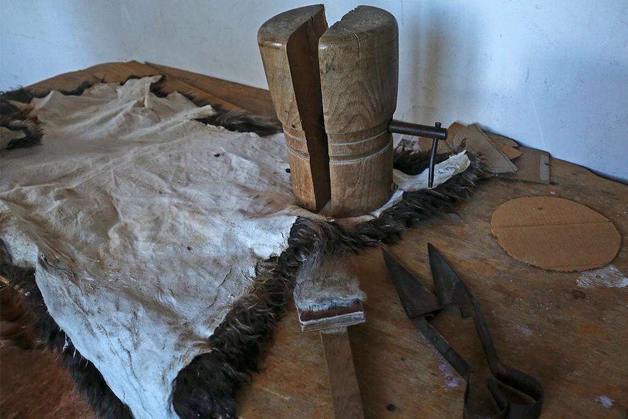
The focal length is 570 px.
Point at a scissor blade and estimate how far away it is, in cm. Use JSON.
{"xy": [410, 289], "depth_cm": 72.4}
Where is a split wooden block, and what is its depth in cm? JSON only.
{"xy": [335, 103], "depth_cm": 73.5}
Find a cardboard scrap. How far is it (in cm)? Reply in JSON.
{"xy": [556, 233], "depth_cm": 79.3}
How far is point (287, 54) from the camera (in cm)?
72.4
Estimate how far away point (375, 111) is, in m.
0.749
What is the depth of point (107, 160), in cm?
103.0
